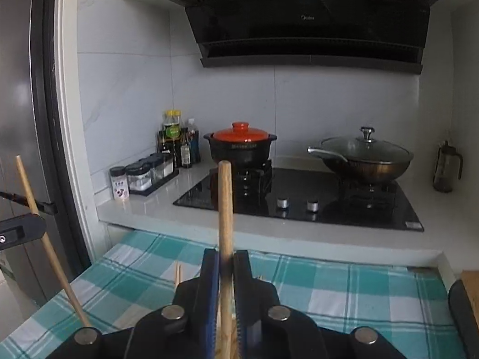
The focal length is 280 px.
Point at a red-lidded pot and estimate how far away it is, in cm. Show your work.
Location: (243, 145)
Endpoints: (204, 135), (269, 151)
Apparent size = sqrt((269 - 204)^2 + (151 - 135)^2) = 67 px
Physical size: about 22.6 cm
Depth = focal length * physical size / apparent size = 280 * 22.6 / 67 = 94.4 cm
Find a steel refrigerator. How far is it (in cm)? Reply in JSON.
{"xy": [11, 109], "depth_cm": 82.8}
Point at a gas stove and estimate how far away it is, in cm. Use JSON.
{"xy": [319, 201], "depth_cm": 83.9}
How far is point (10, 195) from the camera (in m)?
1.03
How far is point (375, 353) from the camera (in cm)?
5.8
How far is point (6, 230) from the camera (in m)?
0.15
